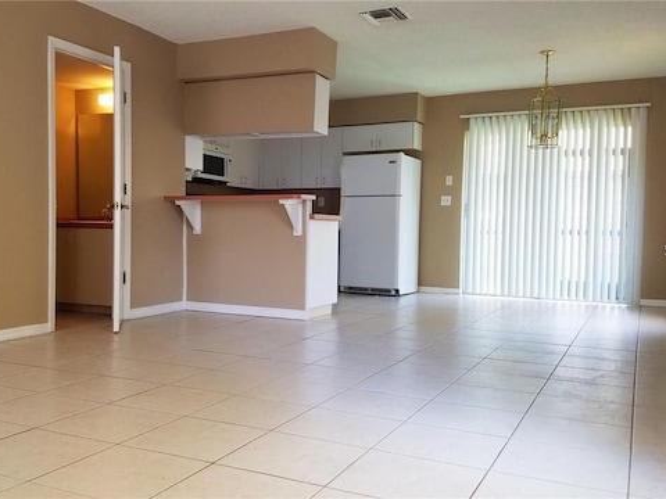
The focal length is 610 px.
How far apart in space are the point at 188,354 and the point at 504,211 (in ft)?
16.5

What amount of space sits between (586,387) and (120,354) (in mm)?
2574

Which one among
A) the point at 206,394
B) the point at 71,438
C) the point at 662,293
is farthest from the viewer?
the point at 662,293

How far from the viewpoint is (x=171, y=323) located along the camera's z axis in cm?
483

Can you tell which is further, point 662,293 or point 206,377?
point 662,293

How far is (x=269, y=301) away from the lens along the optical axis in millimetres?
5338

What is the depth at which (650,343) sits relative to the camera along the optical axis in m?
4.50

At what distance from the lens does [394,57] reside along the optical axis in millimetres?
6079

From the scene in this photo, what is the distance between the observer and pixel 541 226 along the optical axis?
737 centimetres

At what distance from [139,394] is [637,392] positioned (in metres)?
2.36

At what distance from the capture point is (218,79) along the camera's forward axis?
561 cm

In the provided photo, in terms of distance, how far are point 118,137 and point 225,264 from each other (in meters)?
1.66

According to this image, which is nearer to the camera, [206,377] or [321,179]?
[206,377]

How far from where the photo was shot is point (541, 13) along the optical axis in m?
4.80

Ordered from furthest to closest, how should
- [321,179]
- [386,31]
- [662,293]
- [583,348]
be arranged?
[321,179], [662,293], [386,31], [583,348]

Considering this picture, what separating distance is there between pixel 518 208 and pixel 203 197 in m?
3.96

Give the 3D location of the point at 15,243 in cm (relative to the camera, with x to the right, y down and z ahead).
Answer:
(-215, -4, 401)

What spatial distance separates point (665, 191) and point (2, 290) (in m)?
6.53

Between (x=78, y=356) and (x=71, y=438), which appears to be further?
(x=78, y=356)

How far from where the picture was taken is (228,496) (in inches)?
67.3

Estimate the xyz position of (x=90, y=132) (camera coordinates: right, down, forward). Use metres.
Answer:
(-2.50, -1.21, 6.18)

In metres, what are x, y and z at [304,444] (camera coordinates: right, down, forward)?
(-0.10, 0.69, 2.16)

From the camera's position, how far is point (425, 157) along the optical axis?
26.3 feet
